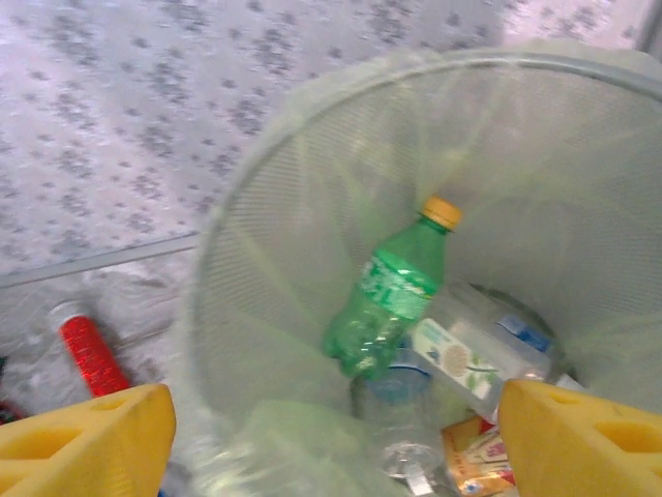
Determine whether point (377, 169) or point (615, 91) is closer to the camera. Point (615, 91)
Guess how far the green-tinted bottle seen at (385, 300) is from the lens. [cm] About 31.9 centimeters
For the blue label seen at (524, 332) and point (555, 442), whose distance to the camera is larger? The blue label seen at (524, 332)
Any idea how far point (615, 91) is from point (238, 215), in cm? About 21.0 centimeters
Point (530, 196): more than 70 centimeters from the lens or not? No
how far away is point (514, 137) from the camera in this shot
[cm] About 25.9 centimeters
